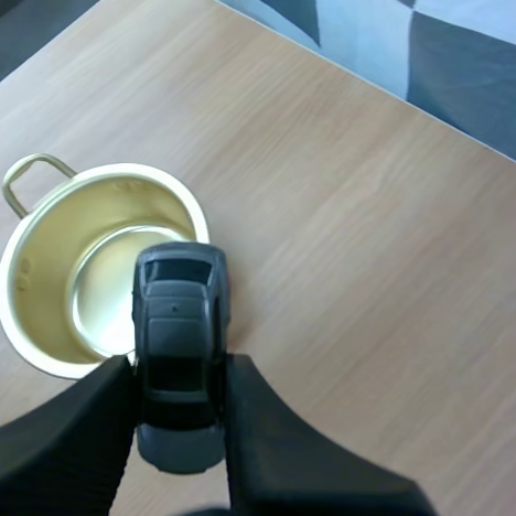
Q: Compute the real length of the dark grey toy car at (x=180, y=340). I need it in inches. Tell me briefly.
A: around 2.4 inches
Q: Tell me the width of the dark grey toy car at (x=180, y=340) in the real world. I need it in inches. Tell me briefly.
A: 0.9 inches, roughly.
Q: Which one is farther, camera-wise: the pot at (x=39, y=246) or the dark grey toy car at (x=180, y=340)? Tell me briefly.
A: the pot
